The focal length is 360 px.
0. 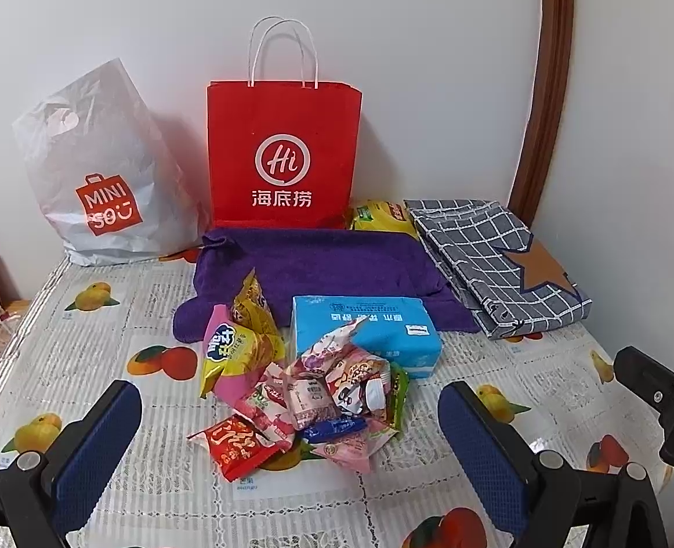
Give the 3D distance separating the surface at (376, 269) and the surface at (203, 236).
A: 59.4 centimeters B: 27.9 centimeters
B: 27.9 centimeters
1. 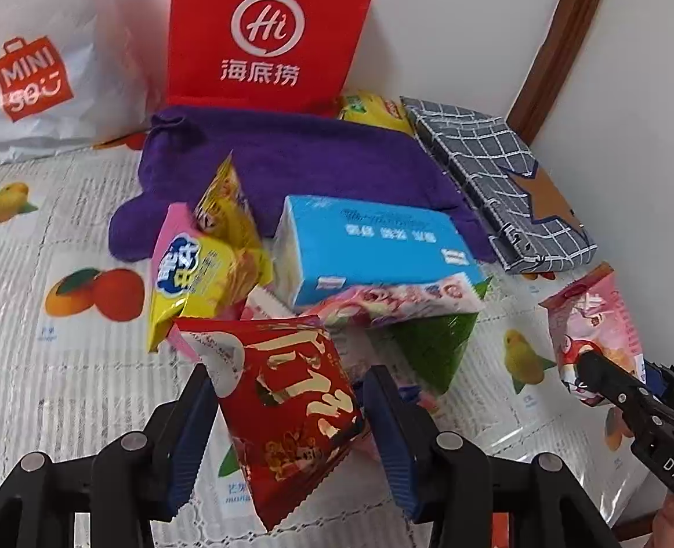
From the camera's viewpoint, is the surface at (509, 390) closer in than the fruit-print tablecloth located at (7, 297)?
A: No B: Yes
A: No
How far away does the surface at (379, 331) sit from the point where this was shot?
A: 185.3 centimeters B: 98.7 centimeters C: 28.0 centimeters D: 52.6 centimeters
C: 28.0 centimeters
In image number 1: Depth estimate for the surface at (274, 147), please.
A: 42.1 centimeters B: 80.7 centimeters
A: 42.1 centimeters
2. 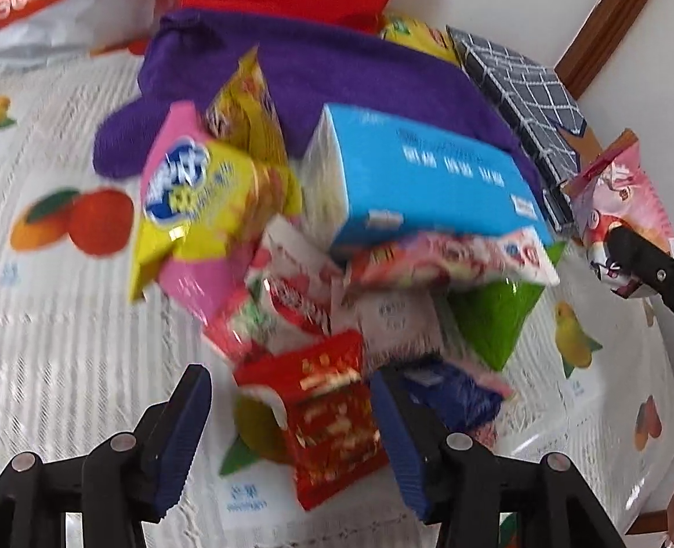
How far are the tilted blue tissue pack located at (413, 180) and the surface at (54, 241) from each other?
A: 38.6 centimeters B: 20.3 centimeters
B: 20.3 centimeters
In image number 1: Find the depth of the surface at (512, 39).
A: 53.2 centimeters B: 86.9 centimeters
A: 53.2 centimeters
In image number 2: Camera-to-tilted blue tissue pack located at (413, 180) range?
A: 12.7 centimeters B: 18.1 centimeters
B: 18.1 centimeters
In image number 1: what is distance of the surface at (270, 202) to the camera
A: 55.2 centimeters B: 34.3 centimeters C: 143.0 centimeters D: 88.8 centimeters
B: 34.3 centimeters
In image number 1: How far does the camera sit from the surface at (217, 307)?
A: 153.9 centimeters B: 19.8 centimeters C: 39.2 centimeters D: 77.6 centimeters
B: 19.8 centimeters
